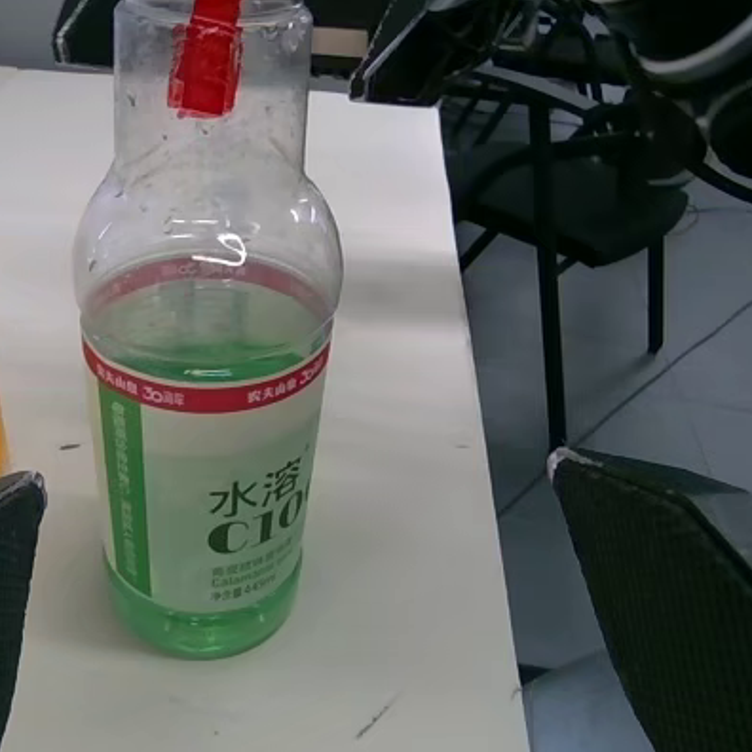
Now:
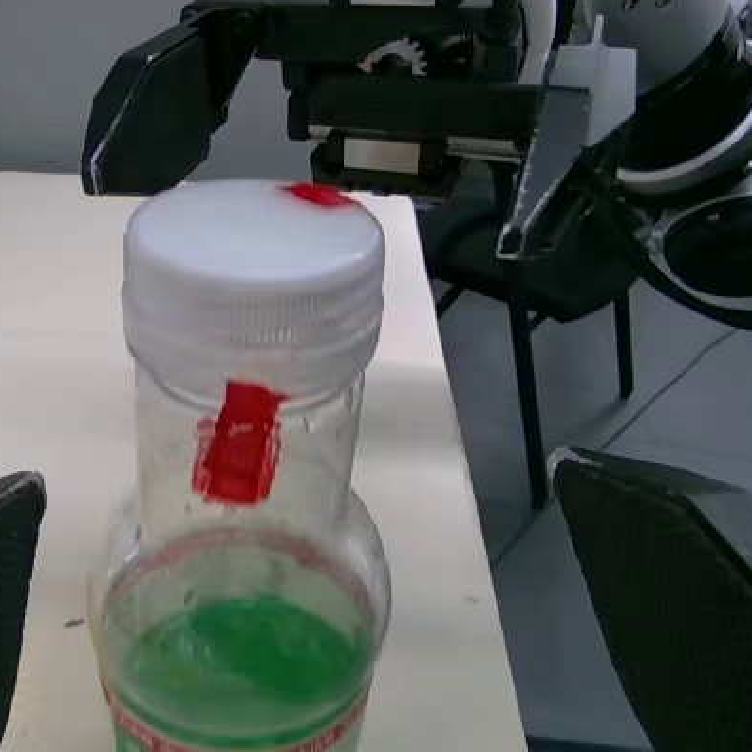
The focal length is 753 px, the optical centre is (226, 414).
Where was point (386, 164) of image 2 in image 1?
out of view
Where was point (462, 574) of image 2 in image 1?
[454, 423]
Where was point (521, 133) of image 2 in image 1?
out of view
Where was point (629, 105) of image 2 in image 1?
out of view
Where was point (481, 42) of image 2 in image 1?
out of view
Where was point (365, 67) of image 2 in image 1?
out of view
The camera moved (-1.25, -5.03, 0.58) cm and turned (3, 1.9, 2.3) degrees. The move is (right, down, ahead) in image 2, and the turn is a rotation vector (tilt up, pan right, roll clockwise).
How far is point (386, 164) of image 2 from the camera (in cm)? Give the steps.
Same point in image 1: out of view, so can't triangulate
Depth by eye ≈ 18.8 cm
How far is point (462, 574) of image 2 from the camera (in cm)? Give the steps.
Same point in image 1: (454, 423)
Lens distortion: small
With the camera's turn undone = (454, 423) rotated by (-3, -1.9, -2.3) degrees = (428, 454)
Shift in y = 454 - 574 = -120 px
Pixels from centre = 454 - 414 = 40 px
Depth = (focal length · move down - pixels from centre · move ahead) / shift = (753 · (-5.03) - 40 · 0.58) / (-120) = (-3787.59 - 23.2) / (-120) = -3810.79 / (-120) = 31.8 cm
